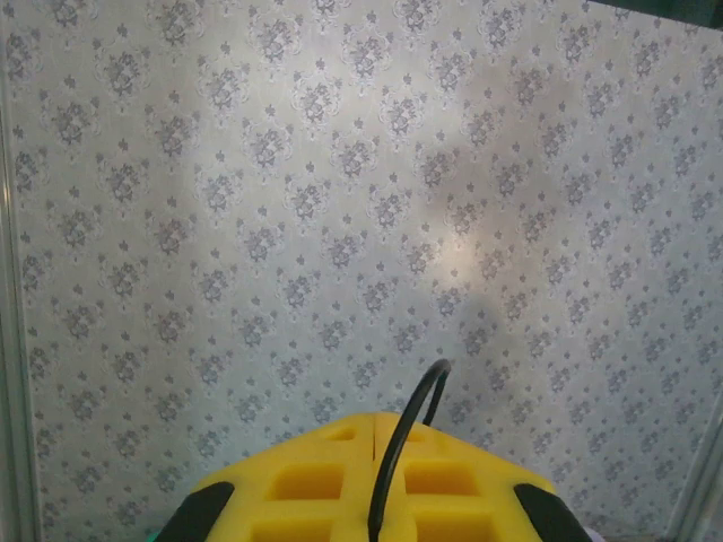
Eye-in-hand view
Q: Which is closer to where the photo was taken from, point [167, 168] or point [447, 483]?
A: It's point [447, 483].
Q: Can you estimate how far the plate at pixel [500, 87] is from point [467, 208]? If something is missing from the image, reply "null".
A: null
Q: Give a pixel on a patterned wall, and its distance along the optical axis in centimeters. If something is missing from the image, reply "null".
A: [339, 169], 60 cm
